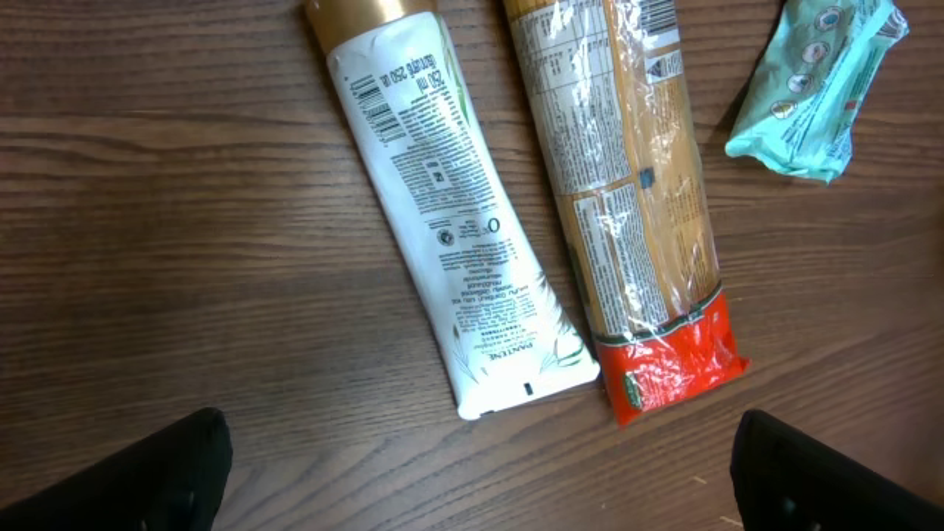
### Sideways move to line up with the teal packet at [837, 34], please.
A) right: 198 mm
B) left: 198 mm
A) right: 198 mm

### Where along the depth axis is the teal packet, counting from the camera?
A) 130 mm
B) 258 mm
B) 258 mm

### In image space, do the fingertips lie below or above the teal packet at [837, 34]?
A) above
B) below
B) below

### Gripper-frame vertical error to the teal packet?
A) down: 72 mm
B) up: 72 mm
B) up: 72 mm

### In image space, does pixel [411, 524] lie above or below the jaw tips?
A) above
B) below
B) below

